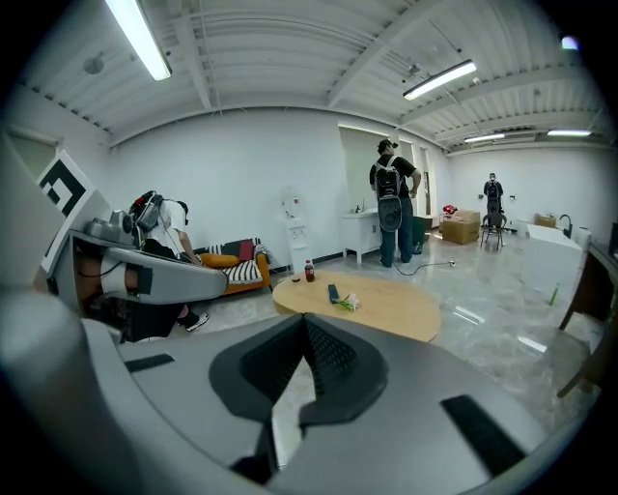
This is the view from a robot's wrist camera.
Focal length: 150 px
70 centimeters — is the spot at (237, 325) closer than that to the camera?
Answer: No.
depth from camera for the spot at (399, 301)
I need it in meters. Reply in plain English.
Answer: The spot at (399, 301) appears at a camera distance of 0.671 meters.
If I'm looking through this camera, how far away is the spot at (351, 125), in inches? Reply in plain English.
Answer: The spot at (351, 125) sits 94.6 inches from the camera.
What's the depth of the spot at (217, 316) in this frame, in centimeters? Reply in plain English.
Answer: The spot at (217, 316) lies at roughly 136.2 centimeters from the camera.
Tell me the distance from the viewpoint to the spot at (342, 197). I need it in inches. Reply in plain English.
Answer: The distance between the lens and the spot at (342, 197) is 99.8 inches.
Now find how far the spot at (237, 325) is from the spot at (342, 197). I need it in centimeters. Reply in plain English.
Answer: The real-world distance between the spot at (342, 197) and the spot at (237, 325) is approximately 247.5 centimeters.
